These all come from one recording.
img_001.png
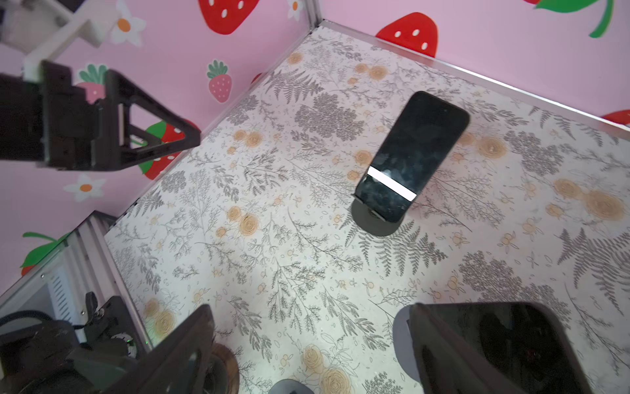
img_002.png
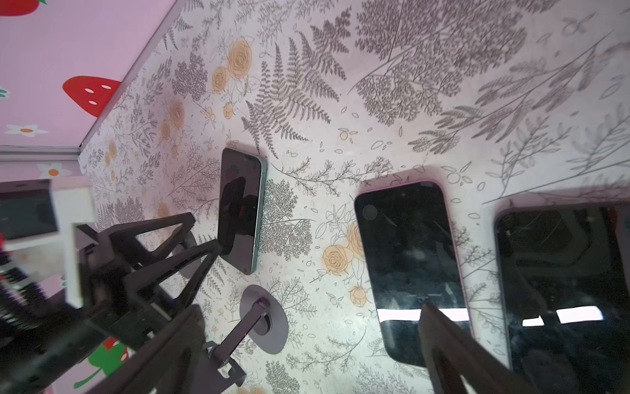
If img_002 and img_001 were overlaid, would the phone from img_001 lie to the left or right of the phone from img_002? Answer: right
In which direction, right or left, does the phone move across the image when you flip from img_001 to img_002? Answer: left
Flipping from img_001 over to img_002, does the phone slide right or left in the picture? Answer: left
